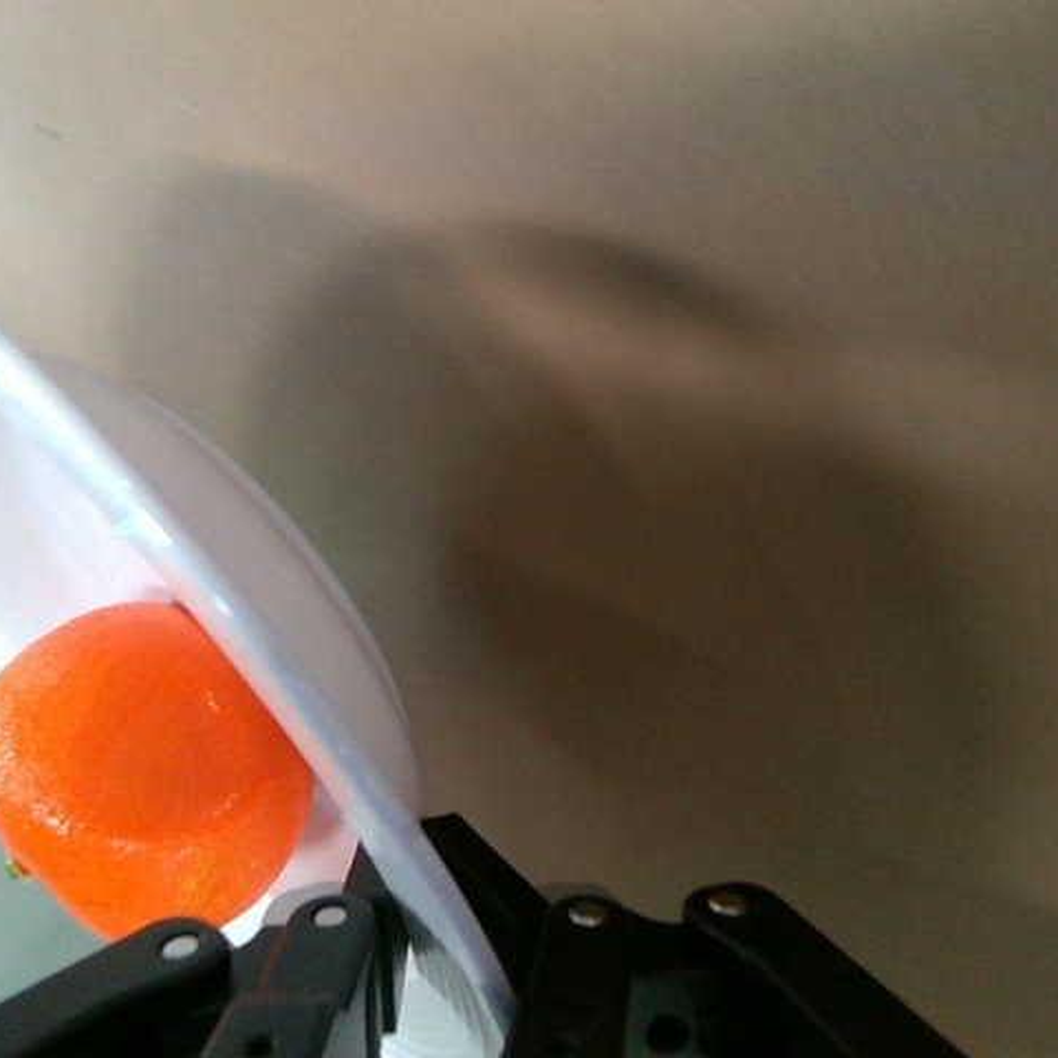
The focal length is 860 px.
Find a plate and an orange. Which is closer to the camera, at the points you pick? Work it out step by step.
Plate: pixel (18, 483), depth ≈ 20.1 cm
Orange: pixel (131, 770), depth ≈ 15.0 cm
Depths: 15.0 < 20.1
Closer to the camera: orange
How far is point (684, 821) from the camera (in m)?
0.16
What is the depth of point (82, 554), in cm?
20.6
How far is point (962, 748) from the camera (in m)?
0.12
